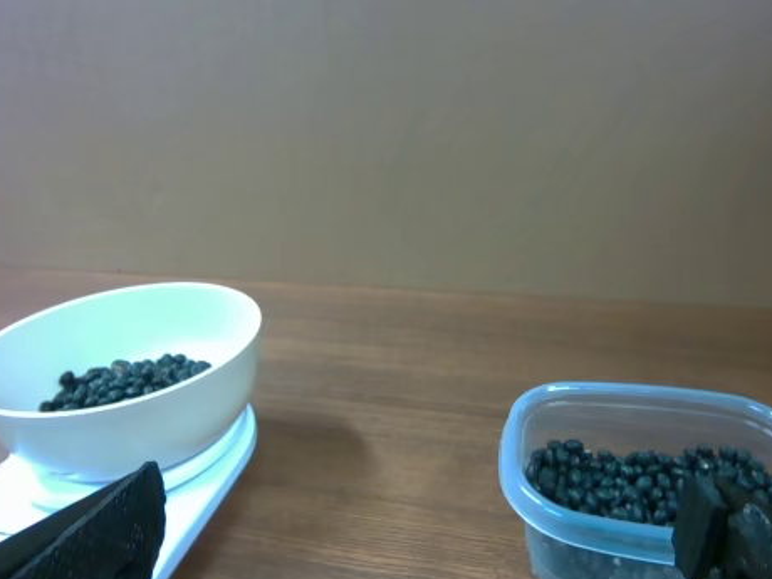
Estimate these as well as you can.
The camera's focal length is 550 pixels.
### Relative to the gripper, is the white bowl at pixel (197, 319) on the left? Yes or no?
yes

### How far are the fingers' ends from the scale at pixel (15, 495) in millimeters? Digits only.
346

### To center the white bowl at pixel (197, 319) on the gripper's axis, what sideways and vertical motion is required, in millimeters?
left 178; down 112

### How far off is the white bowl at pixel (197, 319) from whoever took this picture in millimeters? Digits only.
411

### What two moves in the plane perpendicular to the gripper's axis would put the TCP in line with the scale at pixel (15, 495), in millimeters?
left 248; down 169

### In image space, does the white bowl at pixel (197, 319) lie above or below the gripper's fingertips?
above

